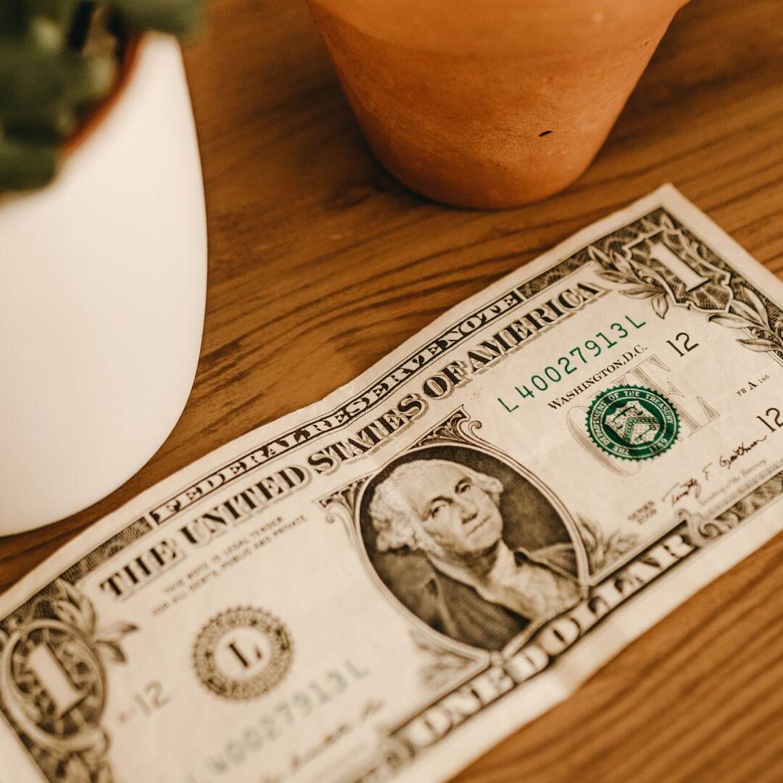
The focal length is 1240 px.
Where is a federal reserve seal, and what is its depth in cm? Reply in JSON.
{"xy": [243, 653], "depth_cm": 21.6}
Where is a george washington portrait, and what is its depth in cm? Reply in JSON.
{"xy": [469, 544], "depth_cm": 22.7}
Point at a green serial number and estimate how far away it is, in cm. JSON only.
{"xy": [577, 358], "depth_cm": 24.7}
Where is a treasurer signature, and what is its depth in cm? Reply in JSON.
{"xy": [696, 483], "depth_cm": 23.2}
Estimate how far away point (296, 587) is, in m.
0.222
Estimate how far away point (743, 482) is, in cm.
23.2
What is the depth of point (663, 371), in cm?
24.4
